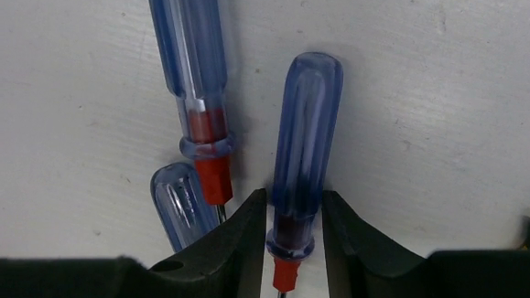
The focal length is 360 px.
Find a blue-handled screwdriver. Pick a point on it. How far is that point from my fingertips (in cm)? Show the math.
Where the fingertips would meet: pixel (292, 200), depth ≈ 14.9 cm
Blue-handled screwdriver: pixel (307, 133), depth ≈ 11.9 cm
Ahead = object depth - fingertip depth = 11.9 - 14.9 = -3.0 cm
Right of the fingertips ≈ 0.5 cm
Down from the fingertips ≈ -2.7 cm
Total distance = √(ahead² + right² + down²) = √((-3.0)² + 0.5² + (-2.7)²) = 4.1 cm
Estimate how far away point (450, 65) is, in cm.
11.9
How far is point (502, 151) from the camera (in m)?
0.132
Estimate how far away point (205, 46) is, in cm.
11.3
